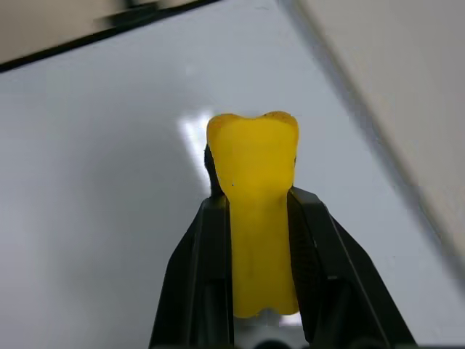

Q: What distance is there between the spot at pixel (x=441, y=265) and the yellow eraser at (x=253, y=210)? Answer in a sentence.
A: The straight-line distance between the spot at pixel (x=441, y=265) and the yellow eraser at (x=253, y=210) is 9 centimetres.
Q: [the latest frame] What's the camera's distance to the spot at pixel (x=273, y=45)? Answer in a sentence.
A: From the lens, the spot at pixel (x=273, y=45) is about 14 centimetres away.
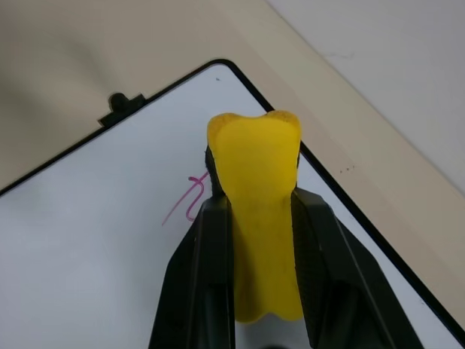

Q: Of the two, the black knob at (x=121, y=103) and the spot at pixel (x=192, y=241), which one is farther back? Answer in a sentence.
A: Of the two, the black knob at (x=121, y=103) and the spot at pixel (x=192, y=241), the farther is the black knob at (x=121, y=103).
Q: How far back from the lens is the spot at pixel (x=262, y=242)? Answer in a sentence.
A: From where the picture was taken, the spot at pixel (x=262, y=242) is about 9 centimetres away.
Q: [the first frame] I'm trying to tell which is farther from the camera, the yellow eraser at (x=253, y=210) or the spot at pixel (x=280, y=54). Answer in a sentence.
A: Comparing the spot at pixel (x=280, y=54) and the yellow eraser at (x=253, y=210), the more distant object is the spot at pixel (x=280, y=54).
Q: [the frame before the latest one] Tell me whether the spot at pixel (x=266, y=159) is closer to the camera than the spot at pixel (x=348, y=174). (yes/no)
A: Yes.
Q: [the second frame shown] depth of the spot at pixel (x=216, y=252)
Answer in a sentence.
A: Looking through the camera, the spot at pixel (x=216, y=252) is about 7 centimetres away.
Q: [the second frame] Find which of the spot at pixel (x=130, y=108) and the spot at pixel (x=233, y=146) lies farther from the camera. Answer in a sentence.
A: Of the spot at pixel (x=130, y=108) and the spot at pixel (x=233, y=146), the one sitting further away is the spot at pixel (x=130, y=108).
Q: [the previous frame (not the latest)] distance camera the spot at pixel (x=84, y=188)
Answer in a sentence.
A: Measured from the camera, the spot at pixel (x=84, y=188) is 12 centimetres away.
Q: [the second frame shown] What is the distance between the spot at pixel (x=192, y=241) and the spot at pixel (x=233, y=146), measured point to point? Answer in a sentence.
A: Taking depth into account, the spot at pixel (x=192, y=241) and the spot at pixel (x=233, y=146) are 4 centimetres apart.
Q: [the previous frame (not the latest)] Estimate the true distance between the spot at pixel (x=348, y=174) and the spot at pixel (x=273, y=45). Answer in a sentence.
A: As the crow flies, the spot at pixel (x=348, y=174) to the spot at pixel (x=273, y=45) is 7 centimetres.
